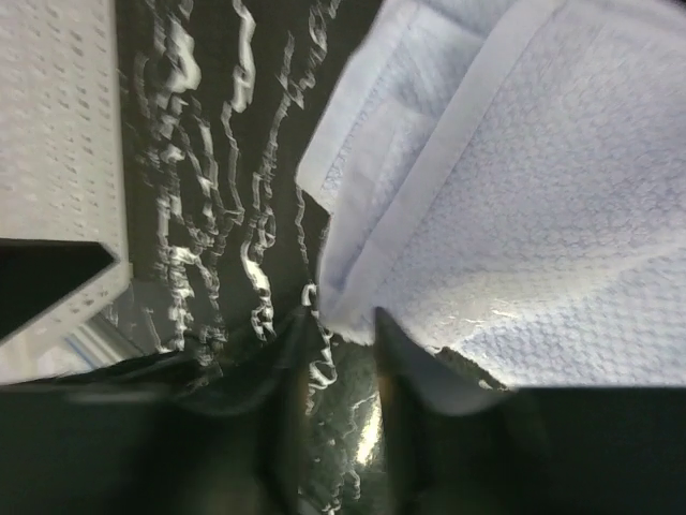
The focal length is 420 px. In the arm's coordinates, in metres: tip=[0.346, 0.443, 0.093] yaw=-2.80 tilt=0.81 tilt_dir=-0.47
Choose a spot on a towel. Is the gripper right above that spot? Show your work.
Towel: at (498, 179)
Going straight down, the gripper lands at: (411, 274)
Error right in the picture ≈ 0.032 m
Error up in the picture ≈ 0.044 m
Picture right, in the arm's axes = (cos(yaw), sin(yaw)) = (cos(-2.80), sin(-2.80)) = (-0.942, -0.335)
Picture up, in the arm's axes = (-sin(yaw), cos(yaw)) = (0.335, -0.942)
Move = error right · picture right + error up · picture up = 0.032 · (-0.942, -0.335) + 0.044 · (0.335, -0.942) = (-0.015, -0.052) m
Goal = tip + move = (0.346, 0.443) + (-0.015, -0.052) = (0.331, 0.391) m
Distance to move = √((-0.015)² + (-0.052)²) = 0.054 m
Lined up (within 0.02 m)? 0.054 ≥ 0.02, so no
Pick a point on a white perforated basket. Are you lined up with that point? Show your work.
White perforated basket: at (60, 136)
Going straight down, the gripper lands at: (411, 274)
Error right in the picture ≈ -0.320 m
Error up in the picture ≈ 0.059 m
Picture right, in the arm's axes = (cos(yaw), sin(yaw)) = (cos(-2.80), sin(-2.80)) = (-0.942, -0.335)
Picture up, in the arm's axes = (-sin(yaw), cos(yaw)) = (0.335, -0.942)
Move = error right · picture right + error up · picture up = -0.320 · (-0.942, -0.335) + 0.059 · (0.335, -0.942) = (0.321, 0.052) m
Goal = tip + move = (0.346, 0.443) + (0.321, 0.052) = (0.667, 0.495) m
Distance to move = √(0.321² + 0.052²) = 0.325 m
Lined up (within 0.02 m)? 0.325 ≥ 0.02, so no
